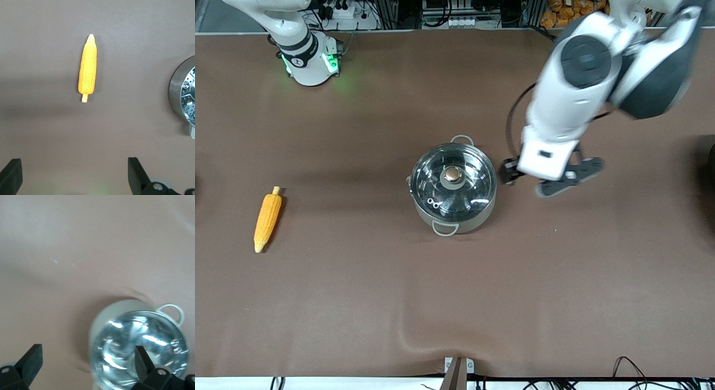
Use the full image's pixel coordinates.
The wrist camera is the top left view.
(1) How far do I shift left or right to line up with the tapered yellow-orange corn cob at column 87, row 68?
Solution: 0.016 m to the right
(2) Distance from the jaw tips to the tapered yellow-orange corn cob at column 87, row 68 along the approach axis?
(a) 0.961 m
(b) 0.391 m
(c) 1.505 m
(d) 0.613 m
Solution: (b) 0.391 m
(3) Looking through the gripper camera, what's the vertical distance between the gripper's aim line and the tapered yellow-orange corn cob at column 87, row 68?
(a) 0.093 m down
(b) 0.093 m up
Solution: (b) 0.093 m up
